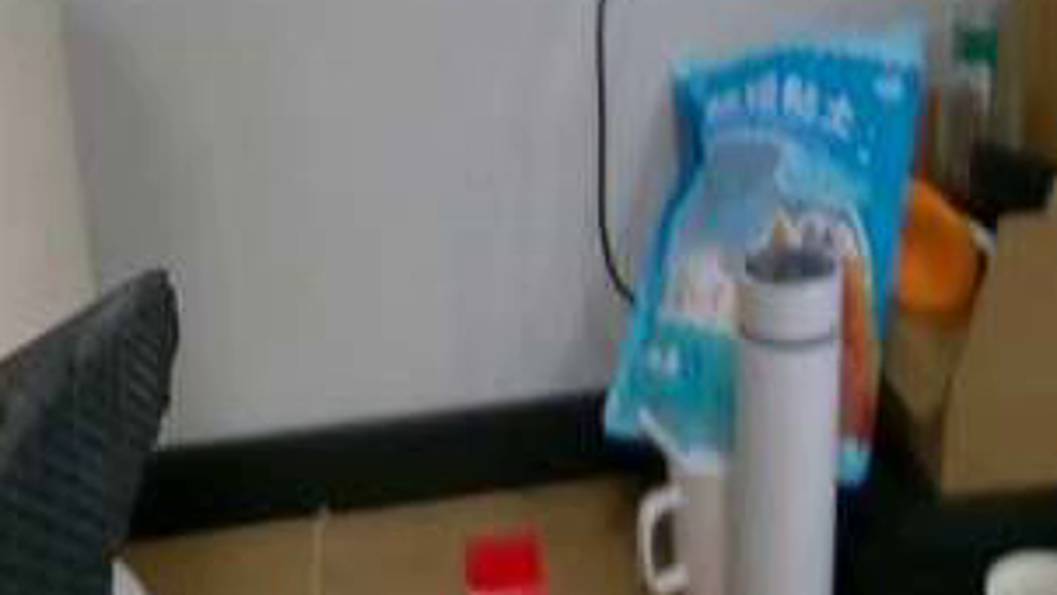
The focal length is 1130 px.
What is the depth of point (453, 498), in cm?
97.1
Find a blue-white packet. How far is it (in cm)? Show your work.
Pixel: (796, 127)
Endpoints: (664, 215), (898, 256)
Span in pixels = sqrt((898 - 664)^2 + (256 - 215)^2) = 238 px
Real span ≈ 17.4 cm
Depth = focal length * real span / span in pixels = 1130 * 17.4 / 238 = 82.6 cm
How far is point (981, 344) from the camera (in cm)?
69.4
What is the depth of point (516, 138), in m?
0.920
